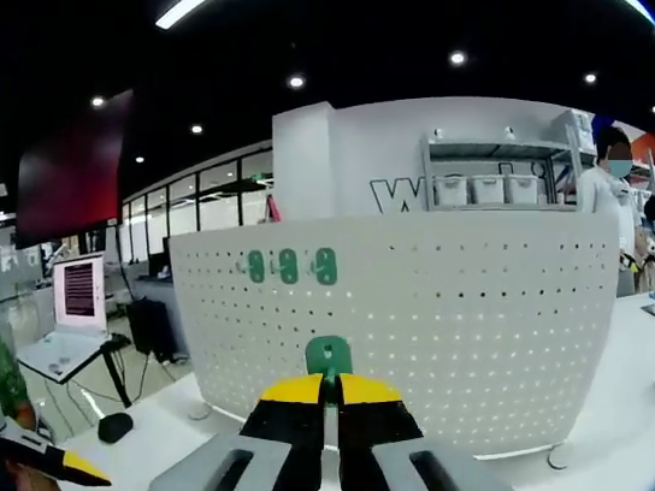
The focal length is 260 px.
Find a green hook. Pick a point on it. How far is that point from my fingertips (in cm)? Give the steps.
Where the fingertips would meet: at (352, 361), depth ~ 12.8 cm
Green hook: at (328, 354), depth ~ 13.2 cm
Ahead = object depth - fingertip depth = 13.2 - 12.8 = 0.4 cm
Right of the fingertips ~ -1.3 cm
Down from the fingertips ~ -0.2 cm
Total distance = sqrt(ahead**2 + right**2 + down**2) = sqrt(0.4**2 + (-1.3)**2 + (-0.2)**2) = 1.4 cm
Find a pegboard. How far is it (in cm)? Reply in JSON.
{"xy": [424, 308], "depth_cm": 26.6}
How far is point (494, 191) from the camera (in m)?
1.72
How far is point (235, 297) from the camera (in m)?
0.36
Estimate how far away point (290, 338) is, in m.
0.33
